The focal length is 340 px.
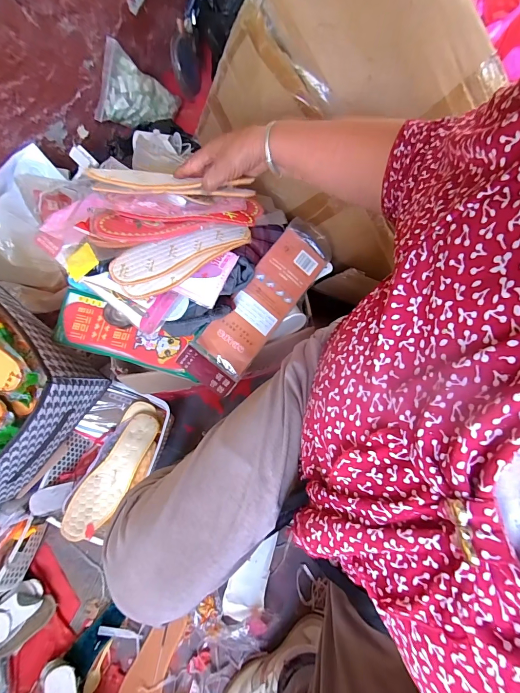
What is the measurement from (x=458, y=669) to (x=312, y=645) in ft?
1.80

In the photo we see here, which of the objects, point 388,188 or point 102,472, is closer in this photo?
point 388,188

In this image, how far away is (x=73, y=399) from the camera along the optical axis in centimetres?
58.2

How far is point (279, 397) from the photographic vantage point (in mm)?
401

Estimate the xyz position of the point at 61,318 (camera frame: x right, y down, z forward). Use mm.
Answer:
(-353, -49, 594)

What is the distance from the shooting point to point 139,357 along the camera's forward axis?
1.859 ft

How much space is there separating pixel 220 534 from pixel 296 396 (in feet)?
0.53

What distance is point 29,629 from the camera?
0.66m

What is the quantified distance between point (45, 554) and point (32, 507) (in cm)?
15.5

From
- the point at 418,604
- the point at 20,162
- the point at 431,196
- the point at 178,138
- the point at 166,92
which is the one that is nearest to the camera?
the point at 418,604

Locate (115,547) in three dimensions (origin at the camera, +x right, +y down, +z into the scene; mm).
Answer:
(-140, 195, 325)

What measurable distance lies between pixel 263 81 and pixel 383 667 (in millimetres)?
756

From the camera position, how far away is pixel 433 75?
1.617ft

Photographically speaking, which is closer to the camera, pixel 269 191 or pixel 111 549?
pixel 111 549

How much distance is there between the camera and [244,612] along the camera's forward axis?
659 mm

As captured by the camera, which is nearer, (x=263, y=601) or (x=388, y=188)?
(x=388, y=188)

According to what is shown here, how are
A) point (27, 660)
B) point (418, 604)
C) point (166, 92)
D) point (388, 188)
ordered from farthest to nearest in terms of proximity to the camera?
1. point (166, 92)
2. point (27, 660)
3. point (388, 188)
4. point (418, 604)

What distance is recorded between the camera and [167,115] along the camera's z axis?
1178 mm

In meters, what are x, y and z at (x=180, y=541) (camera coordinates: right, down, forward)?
(-0.074, 0.182, 0.312)

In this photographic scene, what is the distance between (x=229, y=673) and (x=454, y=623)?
0.69m

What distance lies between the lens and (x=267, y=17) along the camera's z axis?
0.44 metres

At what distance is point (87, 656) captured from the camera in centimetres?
64.8

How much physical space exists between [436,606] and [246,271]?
0.48m
